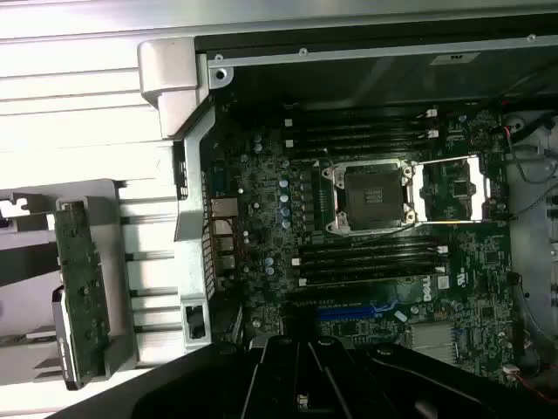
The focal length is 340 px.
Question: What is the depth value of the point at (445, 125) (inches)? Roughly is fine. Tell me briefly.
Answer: Maybe 14 inches.

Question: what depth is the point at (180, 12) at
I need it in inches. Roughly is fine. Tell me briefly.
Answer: I'd estimate 14 inches.

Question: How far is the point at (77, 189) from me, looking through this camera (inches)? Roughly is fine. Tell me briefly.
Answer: I'd estimate 14 inches.

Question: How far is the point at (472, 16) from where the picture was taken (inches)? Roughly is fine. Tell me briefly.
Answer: Estimated at 14 inches.

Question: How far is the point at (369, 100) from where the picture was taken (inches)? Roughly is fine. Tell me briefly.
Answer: It's about 13 inches away.

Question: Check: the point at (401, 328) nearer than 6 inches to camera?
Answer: no

